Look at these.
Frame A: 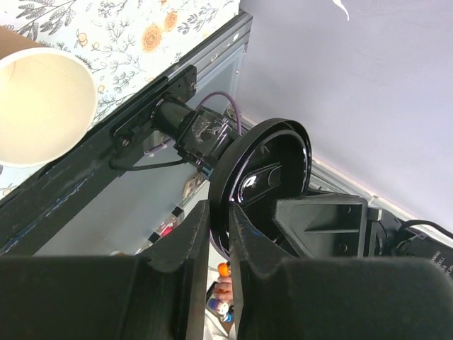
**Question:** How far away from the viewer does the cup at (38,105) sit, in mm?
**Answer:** It's 230 millimeters away.

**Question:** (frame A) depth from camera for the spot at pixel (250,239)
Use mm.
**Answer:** 90 millimeters.

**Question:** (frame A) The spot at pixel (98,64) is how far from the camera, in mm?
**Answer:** Maybe 320 millimeters.

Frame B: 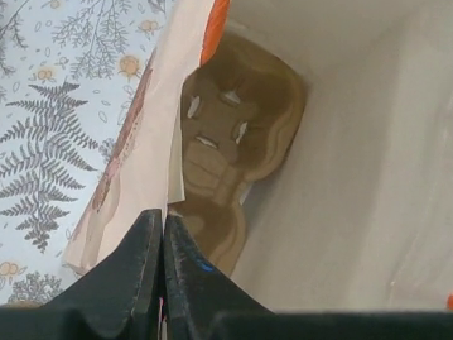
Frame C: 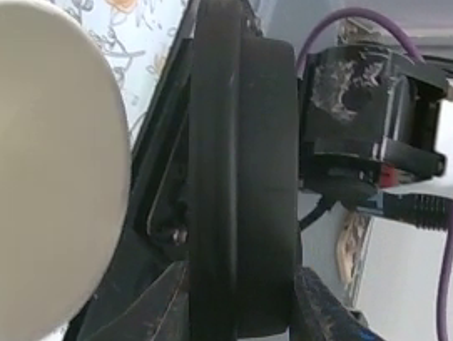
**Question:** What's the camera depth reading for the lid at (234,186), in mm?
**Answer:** Estimated at 121 millimeters.

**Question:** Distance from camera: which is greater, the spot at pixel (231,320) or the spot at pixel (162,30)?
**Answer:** It's the spot at pixel (162,30).

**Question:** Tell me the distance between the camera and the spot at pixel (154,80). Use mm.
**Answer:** I'd estimate 389 millimeters.

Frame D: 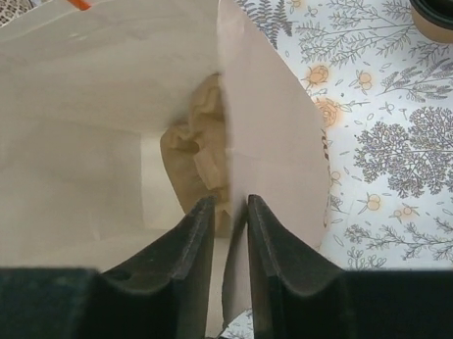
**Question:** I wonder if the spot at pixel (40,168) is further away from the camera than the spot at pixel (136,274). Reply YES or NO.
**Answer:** YES

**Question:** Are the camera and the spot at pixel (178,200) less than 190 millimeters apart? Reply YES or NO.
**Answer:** NO

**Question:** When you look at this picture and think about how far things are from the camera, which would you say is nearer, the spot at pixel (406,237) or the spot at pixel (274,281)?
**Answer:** That's the spot at pixel (274,281).

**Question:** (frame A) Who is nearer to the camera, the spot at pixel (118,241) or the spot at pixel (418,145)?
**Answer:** Should be the spot at pixel (418,145).

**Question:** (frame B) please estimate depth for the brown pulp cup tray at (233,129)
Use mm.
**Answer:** I'd say 403 millimeters.

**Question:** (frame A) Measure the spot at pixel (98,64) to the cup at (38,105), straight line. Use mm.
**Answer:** They're about 114 millimeters apart.

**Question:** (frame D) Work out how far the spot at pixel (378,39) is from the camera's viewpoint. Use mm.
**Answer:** It's 358 millimeters away.

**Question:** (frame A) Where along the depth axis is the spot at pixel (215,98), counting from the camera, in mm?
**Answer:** Roughly 667 millimeters from the viewpoint.

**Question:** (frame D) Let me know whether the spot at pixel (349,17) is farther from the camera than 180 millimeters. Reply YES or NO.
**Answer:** YES

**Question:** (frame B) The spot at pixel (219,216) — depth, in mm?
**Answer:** Somewhere near 383 millimeters.

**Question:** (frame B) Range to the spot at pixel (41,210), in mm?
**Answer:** Estimated at 413 millimeters.

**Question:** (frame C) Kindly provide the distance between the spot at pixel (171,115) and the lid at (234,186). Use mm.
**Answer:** About 281 millimeters, straight-line.

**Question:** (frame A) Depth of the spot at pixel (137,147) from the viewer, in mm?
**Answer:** Somewhere near 487 millimeters.

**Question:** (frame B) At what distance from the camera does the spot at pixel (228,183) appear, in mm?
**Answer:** I'd estimate 391 millimeters.

